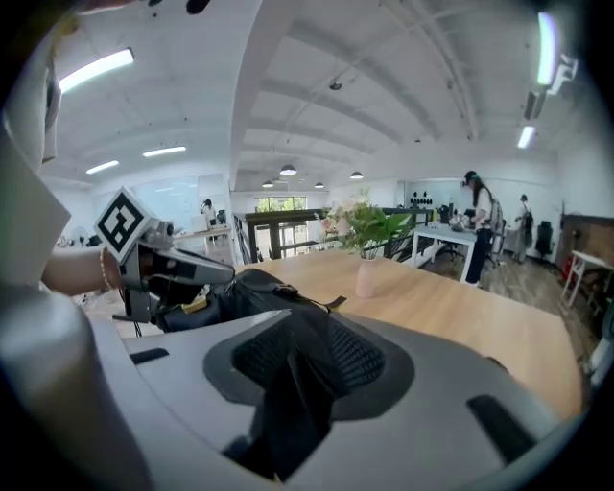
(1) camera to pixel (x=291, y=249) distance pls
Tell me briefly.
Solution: Close to 1.00 metres.
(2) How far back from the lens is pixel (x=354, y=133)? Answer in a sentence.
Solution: Pixel (x=354, y=133) sits about 4.05 metres away.
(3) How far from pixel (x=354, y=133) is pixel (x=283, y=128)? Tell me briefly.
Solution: Around 2.32 metres, point to point.
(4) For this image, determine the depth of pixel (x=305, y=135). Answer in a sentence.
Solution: The depth is 3.89 metres.
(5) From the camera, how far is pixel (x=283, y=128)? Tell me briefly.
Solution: Roughly 3.59 metres from the viewpoint.
